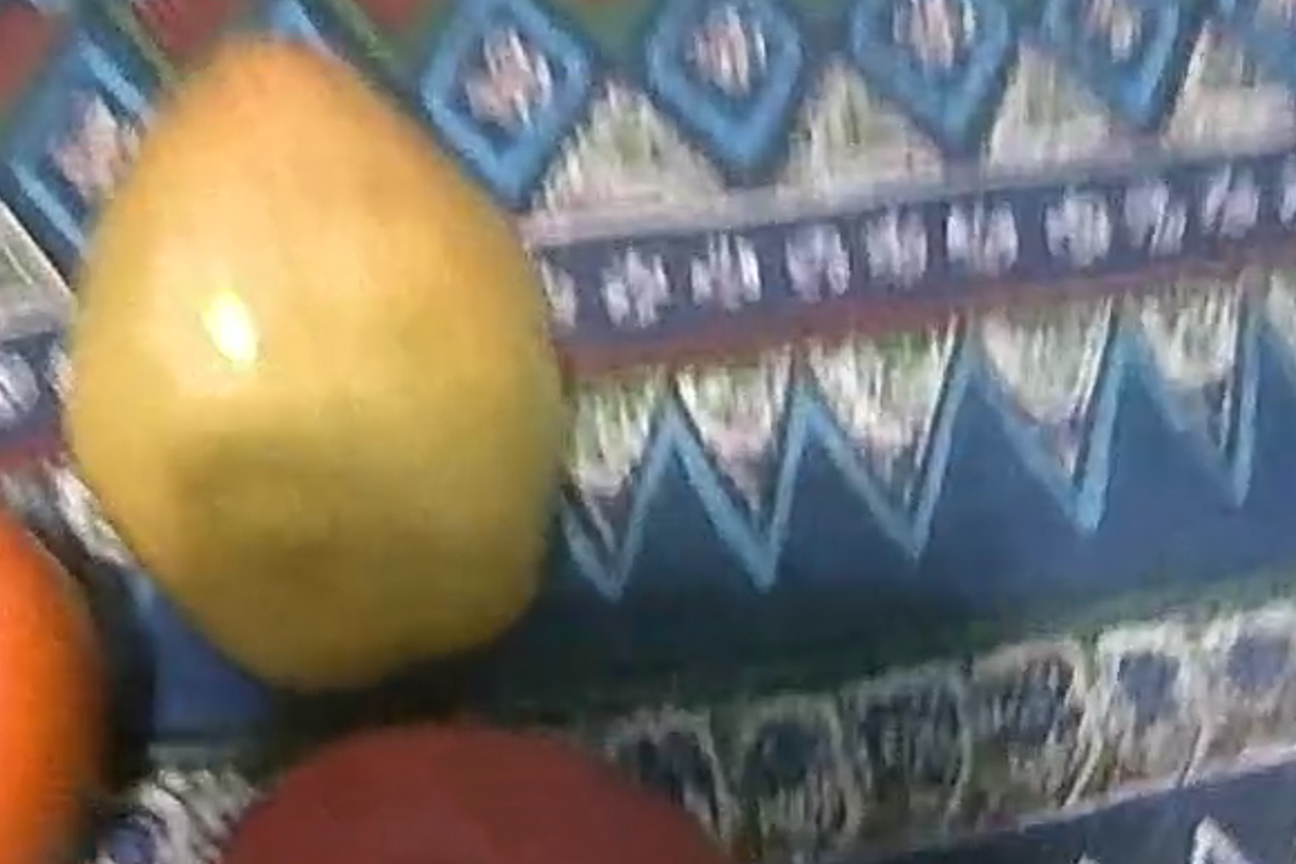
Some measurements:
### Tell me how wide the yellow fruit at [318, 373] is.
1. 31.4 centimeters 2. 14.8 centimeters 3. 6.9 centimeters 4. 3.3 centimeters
3

